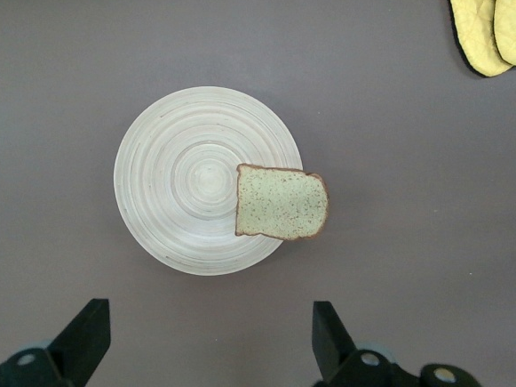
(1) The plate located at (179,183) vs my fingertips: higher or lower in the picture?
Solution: higher
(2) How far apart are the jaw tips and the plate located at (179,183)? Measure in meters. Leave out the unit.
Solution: 0.418
